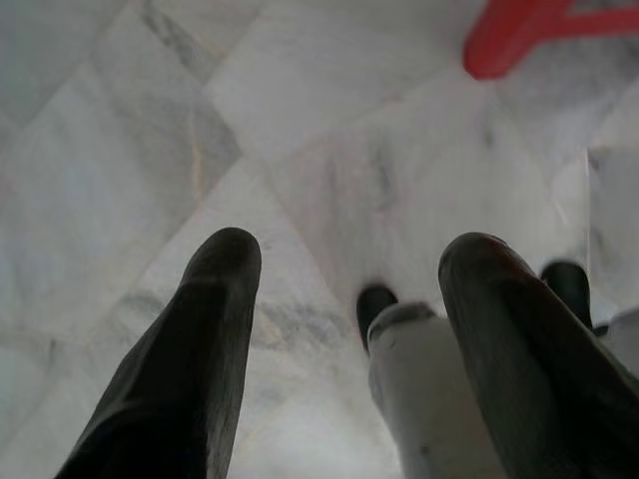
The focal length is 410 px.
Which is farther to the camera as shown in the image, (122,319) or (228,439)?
(122,319)

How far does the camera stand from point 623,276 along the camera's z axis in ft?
2.02

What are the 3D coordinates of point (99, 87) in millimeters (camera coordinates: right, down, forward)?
(-384, -263, 692)

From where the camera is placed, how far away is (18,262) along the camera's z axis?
708 millimetres

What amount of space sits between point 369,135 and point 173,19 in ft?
1.25

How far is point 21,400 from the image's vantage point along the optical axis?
71.6 centimetres

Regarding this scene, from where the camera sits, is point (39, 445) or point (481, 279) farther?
point (39, 445)

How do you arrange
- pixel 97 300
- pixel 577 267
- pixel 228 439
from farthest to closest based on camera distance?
pixel 97 300 > pixel 577 267 > pixel 228 439

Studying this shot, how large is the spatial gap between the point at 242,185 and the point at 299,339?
26.8 cm

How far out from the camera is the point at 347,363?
0.65 meters

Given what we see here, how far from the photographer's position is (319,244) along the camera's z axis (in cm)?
65.4

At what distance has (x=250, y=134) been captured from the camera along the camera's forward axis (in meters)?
0.66

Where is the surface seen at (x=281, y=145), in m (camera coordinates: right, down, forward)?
(-0.068, -0.154, 0.656)

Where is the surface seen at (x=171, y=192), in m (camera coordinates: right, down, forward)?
(-0.254, -0.081, 0.677)

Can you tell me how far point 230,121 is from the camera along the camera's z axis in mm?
663

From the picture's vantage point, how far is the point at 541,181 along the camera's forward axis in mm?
621

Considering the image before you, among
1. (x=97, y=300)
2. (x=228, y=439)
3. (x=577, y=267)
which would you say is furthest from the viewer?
(x=97, y=300)

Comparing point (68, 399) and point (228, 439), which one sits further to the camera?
point (68, 399)

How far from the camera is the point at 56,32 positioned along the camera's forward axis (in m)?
0.71

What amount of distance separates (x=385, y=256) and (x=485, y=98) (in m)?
0.29

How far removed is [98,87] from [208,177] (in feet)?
0.83

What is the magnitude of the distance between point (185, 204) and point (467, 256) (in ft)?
2.11

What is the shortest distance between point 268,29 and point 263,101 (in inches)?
4.59
